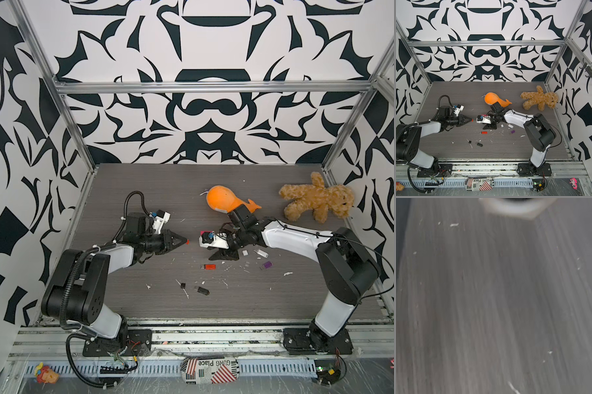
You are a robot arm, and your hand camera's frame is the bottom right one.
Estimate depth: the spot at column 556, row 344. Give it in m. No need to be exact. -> 0.31m
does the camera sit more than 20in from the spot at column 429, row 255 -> no
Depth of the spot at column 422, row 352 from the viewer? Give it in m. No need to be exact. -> 0.23m
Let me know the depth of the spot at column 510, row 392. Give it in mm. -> 250mm
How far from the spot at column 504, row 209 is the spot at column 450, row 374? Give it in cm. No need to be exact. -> 13cm
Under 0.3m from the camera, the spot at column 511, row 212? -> yes
